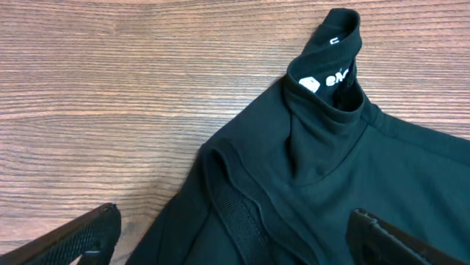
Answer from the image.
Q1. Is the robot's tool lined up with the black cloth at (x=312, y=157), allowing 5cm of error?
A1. No.

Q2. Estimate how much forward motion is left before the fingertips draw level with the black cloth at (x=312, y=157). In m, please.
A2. That'd be 0.102m.

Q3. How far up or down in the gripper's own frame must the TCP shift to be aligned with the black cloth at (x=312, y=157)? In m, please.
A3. It's 0.036m down in the gripper's frame.

